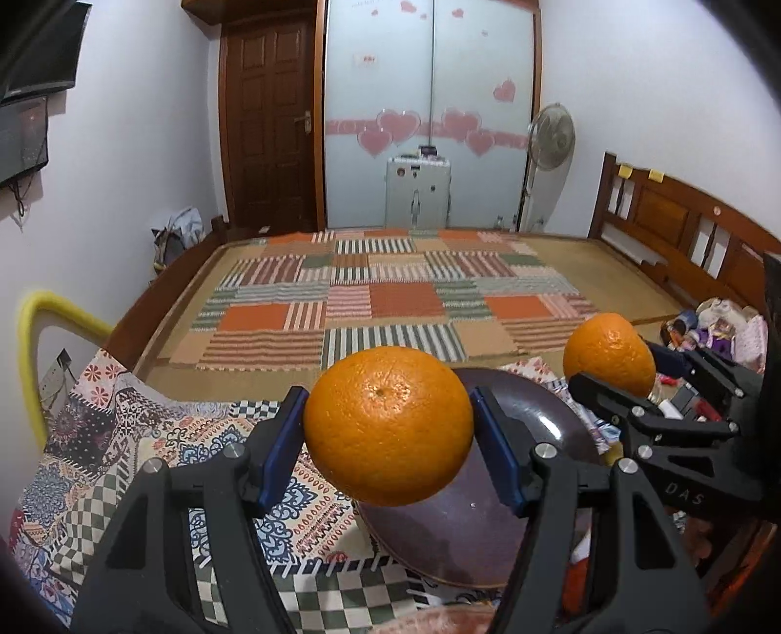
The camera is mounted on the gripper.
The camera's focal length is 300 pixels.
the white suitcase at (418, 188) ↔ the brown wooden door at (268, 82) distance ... 66.3 inches.
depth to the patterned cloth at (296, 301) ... 29.9 inches.
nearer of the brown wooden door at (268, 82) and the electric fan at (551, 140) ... The electric fan.
